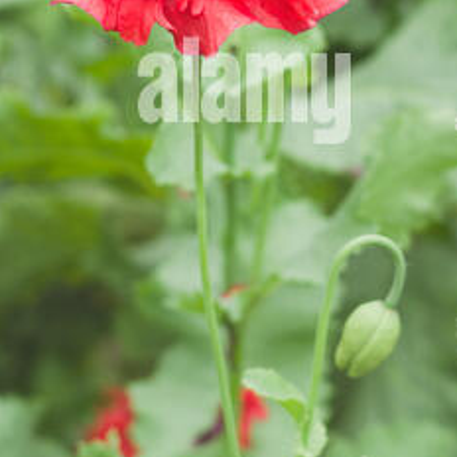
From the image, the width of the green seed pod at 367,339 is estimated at 1.8 cm.
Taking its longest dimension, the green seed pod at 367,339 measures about 2.5 cm.
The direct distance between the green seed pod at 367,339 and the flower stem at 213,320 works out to 5.1 cm.
